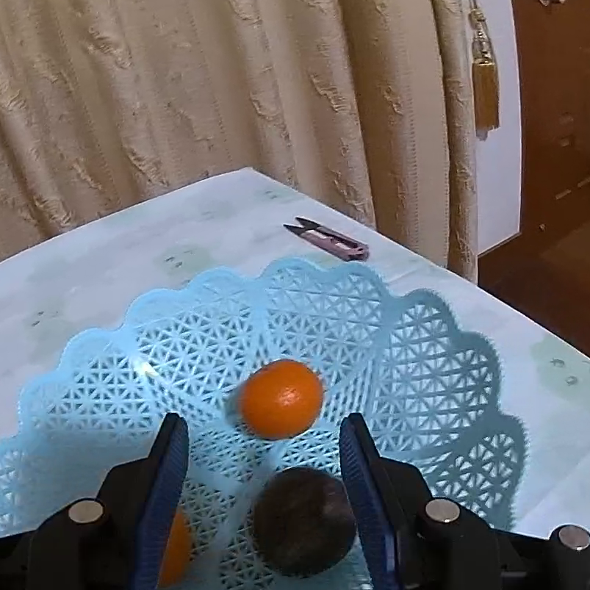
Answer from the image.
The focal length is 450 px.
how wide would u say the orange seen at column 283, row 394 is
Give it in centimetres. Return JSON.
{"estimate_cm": 3.9}
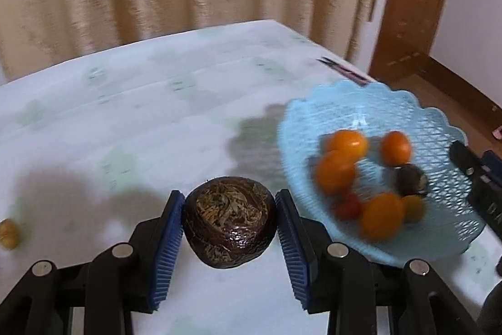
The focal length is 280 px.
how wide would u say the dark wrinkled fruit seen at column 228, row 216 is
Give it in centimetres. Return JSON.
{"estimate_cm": 3.8}
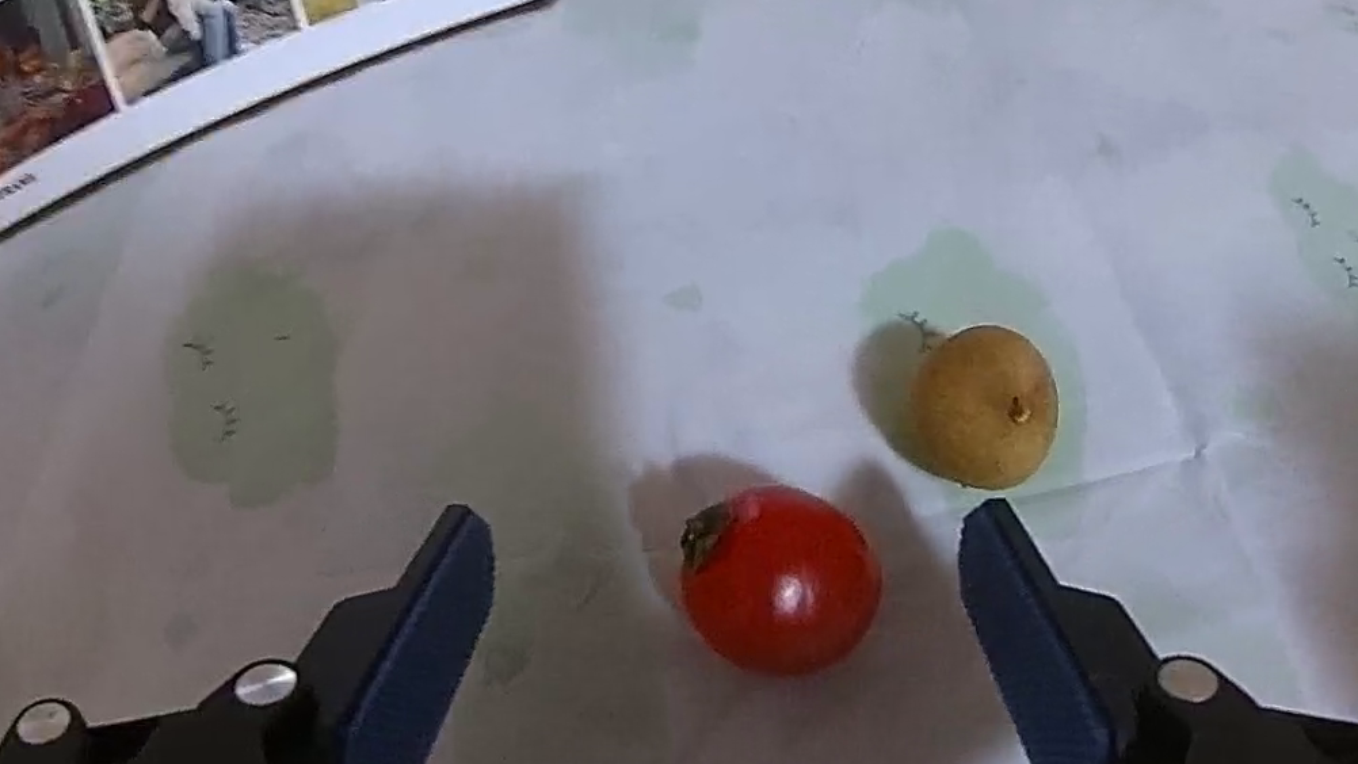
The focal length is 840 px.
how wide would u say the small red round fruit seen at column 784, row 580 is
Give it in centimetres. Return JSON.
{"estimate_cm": 2.7}
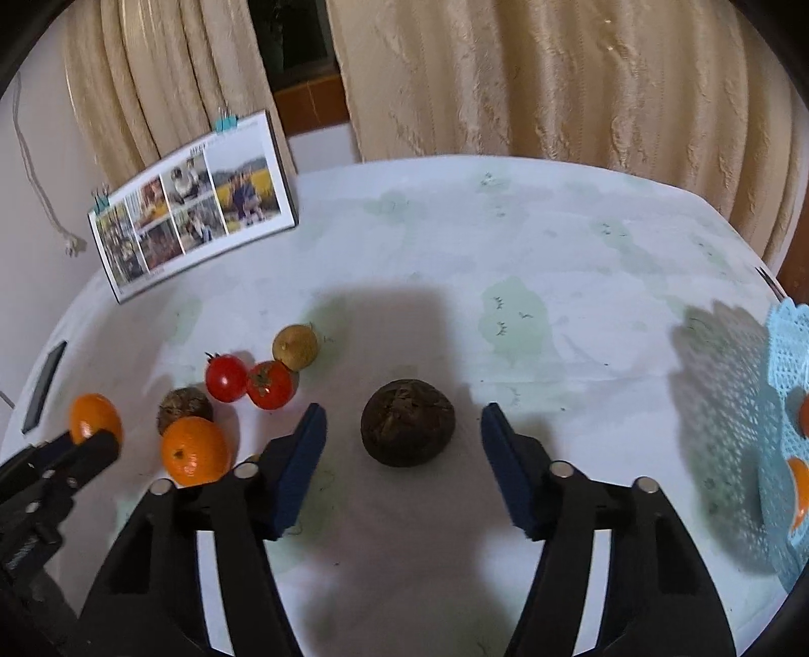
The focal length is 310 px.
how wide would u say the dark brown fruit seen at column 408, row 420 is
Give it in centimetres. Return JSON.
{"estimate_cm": 3.9}
